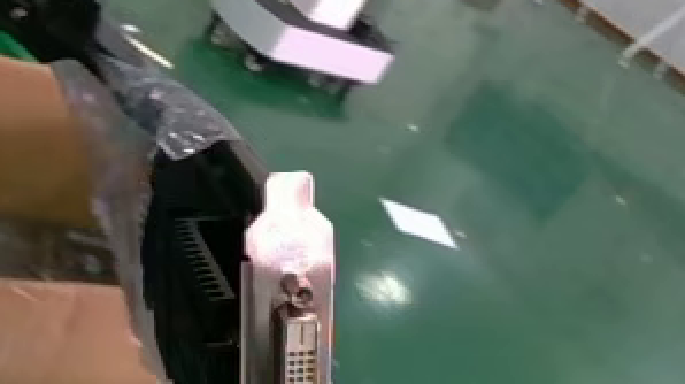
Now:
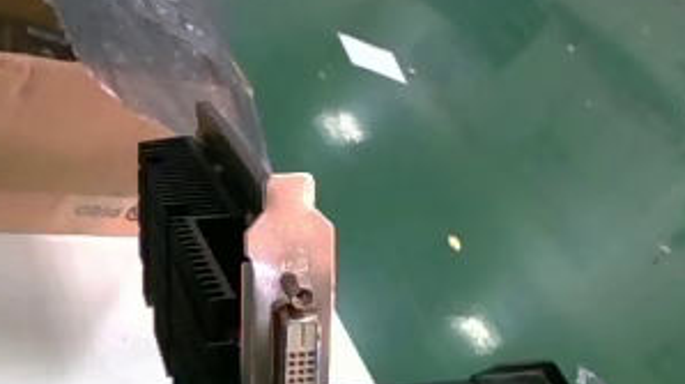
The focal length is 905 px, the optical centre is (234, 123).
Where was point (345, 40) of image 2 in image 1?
[389, 206]
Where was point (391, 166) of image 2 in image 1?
[443, 332]
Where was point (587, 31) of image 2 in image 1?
[632, 181]
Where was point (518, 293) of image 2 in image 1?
out of view
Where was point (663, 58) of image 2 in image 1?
out of view
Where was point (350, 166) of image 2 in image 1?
[404, 341]
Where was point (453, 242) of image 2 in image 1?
out of view
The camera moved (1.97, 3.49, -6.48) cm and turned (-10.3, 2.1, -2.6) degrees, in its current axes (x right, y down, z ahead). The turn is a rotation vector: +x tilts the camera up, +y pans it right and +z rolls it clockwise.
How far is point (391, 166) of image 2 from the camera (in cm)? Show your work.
Same point in image 1: (443, 332)
Lens distortion: small
Without the rotation = (443, 332) rotated by (10.3, -2.1, 2.6) degrees = (398, 173)
Shift in x = 398 - 391 = 7 px, too small to triangulate
Depth by eye ≈ 259.5 cm
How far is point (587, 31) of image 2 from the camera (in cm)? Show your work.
Same point in image 1: (632, 181)
Lens distortion: small
Without the rotation = (632, 181) rotated by (10.3, -2.1, 2.6) degrees = (595, 35)
Shift in x = 595 - 587 = 8 px, too small to triangulate
Depth by eye ≈ 468.9 cm
